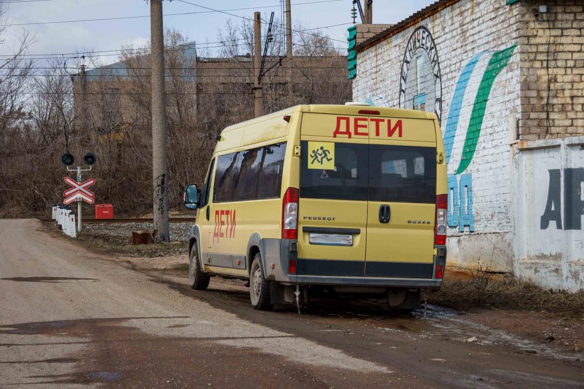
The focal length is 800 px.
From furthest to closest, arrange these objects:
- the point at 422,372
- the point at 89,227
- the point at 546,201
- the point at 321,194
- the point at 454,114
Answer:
the point at 89,227 → the point at 454,114 → the point at 546,201 → the point at 321,194 → the point at 422,372

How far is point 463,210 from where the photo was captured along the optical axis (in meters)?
16.0

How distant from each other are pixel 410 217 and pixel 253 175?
2386mm

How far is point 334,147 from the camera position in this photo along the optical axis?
1002 centimetres

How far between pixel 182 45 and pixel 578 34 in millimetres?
45909

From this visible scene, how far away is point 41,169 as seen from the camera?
48.1 meters

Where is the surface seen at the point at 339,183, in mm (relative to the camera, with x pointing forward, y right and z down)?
(9992, 595, -139)

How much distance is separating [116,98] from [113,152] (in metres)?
8.50

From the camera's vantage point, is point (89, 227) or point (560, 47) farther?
point (89, 227)

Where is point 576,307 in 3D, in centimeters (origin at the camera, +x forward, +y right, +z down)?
(1085, 386, 153)

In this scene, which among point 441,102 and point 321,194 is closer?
point 321,194

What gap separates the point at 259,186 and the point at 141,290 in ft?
10.1

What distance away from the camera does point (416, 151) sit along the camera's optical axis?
10.2 m

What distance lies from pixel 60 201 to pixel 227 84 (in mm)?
15642

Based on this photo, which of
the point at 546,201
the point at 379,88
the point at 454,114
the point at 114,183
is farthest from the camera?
the point at 114,183

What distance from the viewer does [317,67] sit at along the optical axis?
5653 cm

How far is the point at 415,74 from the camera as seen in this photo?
19.0m

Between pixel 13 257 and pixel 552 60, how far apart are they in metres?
12.5

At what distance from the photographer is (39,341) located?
26.5 feet

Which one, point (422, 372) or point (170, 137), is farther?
point (170, 137)

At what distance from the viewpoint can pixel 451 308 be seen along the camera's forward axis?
37.6ft

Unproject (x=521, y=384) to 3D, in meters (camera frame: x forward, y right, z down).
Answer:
(6.40, 1.84, 1.52)

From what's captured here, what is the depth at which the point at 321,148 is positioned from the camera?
9.96 meters
